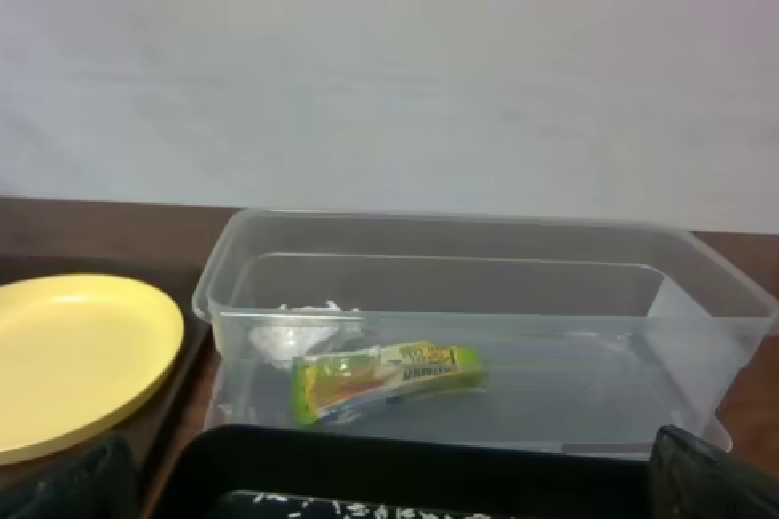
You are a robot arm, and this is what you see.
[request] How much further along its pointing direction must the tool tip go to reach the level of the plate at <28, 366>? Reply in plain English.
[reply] 22.2cm or so.
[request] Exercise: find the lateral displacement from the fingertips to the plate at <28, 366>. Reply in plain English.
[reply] 24.1cm to the left, approximately.
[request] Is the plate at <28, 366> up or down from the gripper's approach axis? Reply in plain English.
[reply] You'd move down.
